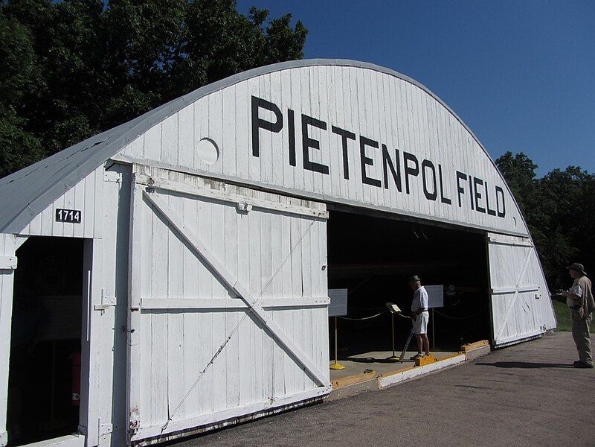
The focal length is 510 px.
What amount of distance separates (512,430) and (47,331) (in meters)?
5.68

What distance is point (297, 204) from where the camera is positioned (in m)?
7.38

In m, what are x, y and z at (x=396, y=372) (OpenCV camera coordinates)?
(1.73, 2.62, 9.02)

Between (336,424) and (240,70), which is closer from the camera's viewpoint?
(336,424)

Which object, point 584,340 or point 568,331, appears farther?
point 568,331

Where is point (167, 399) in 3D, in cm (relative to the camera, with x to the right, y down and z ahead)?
(-137, 186, 543)

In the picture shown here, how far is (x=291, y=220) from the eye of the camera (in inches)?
287

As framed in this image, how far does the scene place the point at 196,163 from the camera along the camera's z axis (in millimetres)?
6129

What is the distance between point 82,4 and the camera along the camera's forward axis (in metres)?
20.7

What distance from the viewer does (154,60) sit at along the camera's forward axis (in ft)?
68.7

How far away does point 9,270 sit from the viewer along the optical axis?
14.6 ft

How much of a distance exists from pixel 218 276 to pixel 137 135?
1852 millimetres

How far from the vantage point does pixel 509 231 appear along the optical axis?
1427 cm

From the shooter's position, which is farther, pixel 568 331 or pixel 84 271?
pixel 568 331

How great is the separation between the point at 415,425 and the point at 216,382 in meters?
2.49

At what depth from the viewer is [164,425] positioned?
534cm

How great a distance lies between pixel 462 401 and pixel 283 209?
12.8ft

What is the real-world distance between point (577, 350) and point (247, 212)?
8893mm

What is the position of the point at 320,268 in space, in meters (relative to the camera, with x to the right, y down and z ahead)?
(0.35, 0.68, 7.71)

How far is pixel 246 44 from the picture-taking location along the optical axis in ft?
69.2

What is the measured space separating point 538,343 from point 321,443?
34.7 feet

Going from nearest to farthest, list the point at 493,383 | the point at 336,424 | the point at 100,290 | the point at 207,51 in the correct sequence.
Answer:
1. the point at 100,290
2. the point at 336,424
3. the point at 493,383
4. the point at 207,51

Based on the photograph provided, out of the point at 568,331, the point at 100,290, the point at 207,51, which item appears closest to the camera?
the point at 100,290
